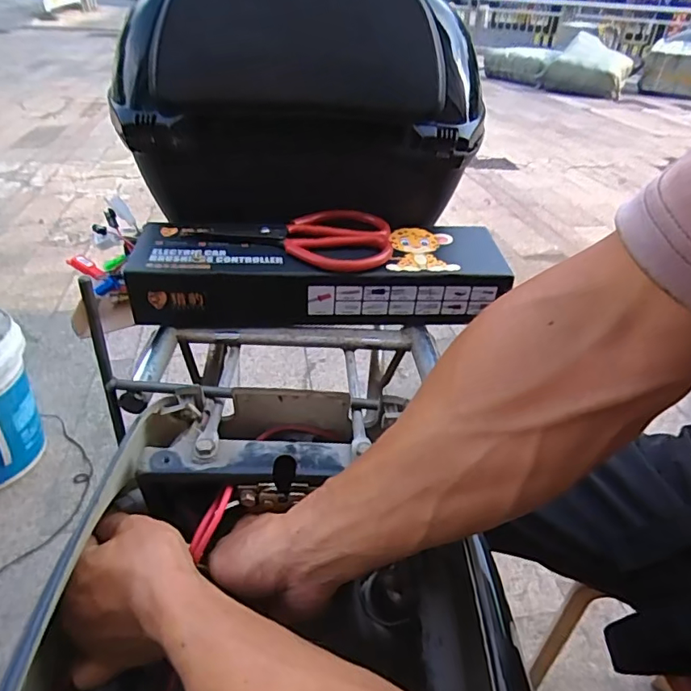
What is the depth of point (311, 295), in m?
0.477
